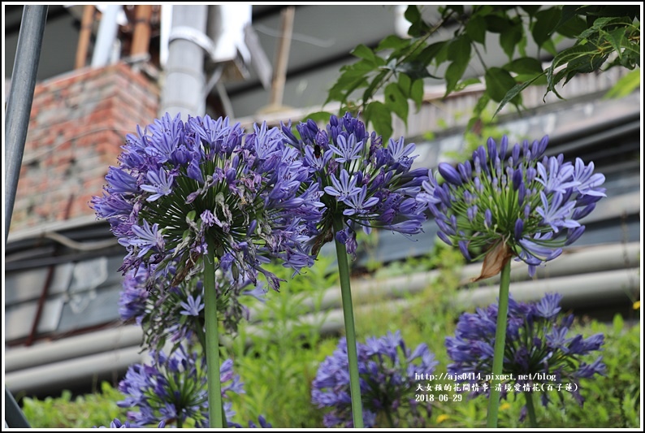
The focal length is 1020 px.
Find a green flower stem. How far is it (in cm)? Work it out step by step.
Pixel: (348, 326)
Edges: (337, 216), (360, 427)
Span in pixels = sqrt((360 - 337)^2 + (427 - 216)^2) = 212 px
Actual span: about 18.6 cm
Distance from the camera = focal length * actual span / span in pixels = 1020 * 18.6 / 212 = 89.5 cm
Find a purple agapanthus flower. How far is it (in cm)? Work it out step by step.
Pixel: (210, 198)
Edges: (105, 187), (321, 210)
Span in pixels = sqrt((321 - 105)^2 + (210 - 187)^2) = 217 px
Actual span: about 19.0 cm
Distance from the camera = focal length * actual span / span in pixels = 1020 * 19.0 / 217 = 89.3 cm
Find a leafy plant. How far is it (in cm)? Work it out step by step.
Pixel: (469, 44)
Edges: (332, 85), (639, 27)
Span in pixels = sqrt((639 - 332)^2 + (85 - 27)^2) = 312 px
Actual span: about 38.4 cm
Distance from the camera = focal length * actual span / span in pixels = 1020 * 38.4 / 312 = 125.5 cm
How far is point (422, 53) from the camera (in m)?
1.24
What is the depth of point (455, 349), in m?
1.11
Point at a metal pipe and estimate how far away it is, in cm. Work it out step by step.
Pixel: (18, 138)
Edges: (8, 424), (28, 5)
Span in pixels = sqrt((28 - 8)^2 + (424 - 5)^2) = 419 px
Actual span: about 36.4 cm
Distance from the camera = focal length * actual span / span in pixels = 1020 * 36.4 / 419 = 88.6 cm
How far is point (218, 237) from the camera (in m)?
0.89
